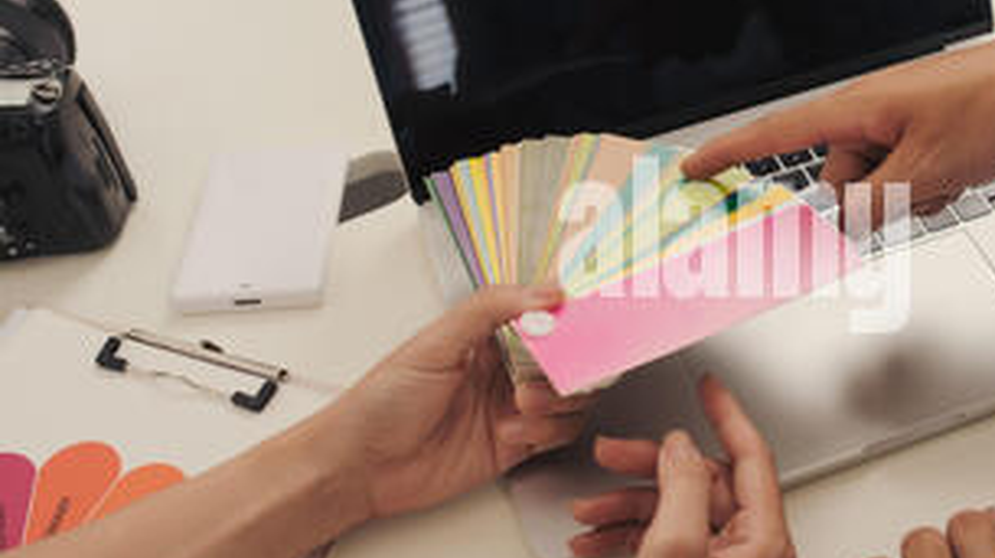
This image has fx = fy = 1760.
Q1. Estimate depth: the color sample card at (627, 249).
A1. Estimated at 78.5 cm.

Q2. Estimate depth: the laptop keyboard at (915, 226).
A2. Estimated at 89.9 cm.

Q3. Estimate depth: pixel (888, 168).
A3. Estimated at 84.2 cm.

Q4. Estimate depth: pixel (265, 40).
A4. Estimated at 102.4 cm.

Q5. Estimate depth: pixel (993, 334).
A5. Estimated at 85.6 cm.

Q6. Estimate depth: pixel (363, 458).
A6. Estimated at 79.4 cm.

